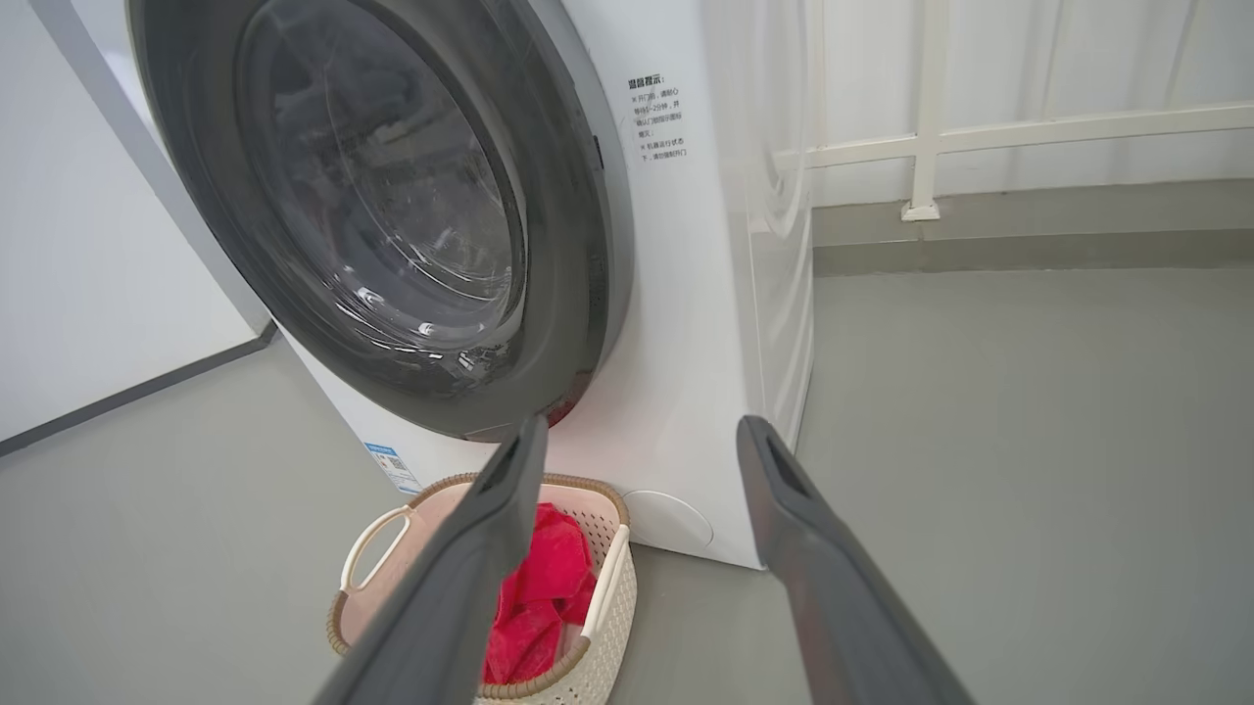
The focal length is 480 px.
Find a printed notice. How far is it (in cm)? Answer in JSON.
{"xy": [654, 96], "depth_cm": 30.6}
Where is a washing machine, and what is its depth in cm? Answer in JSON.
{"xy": [590, 158], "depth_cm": 30.6}
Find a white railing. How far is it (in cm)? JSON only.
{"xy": [934, 140], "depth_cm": 106.6}
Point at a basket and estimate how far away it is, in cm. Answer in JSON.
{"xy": [599, 510], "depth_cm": 58.0}
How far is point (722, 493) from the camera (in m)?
0.507
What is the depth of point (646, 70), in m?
0.300
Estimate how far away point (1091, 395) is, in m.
0.696
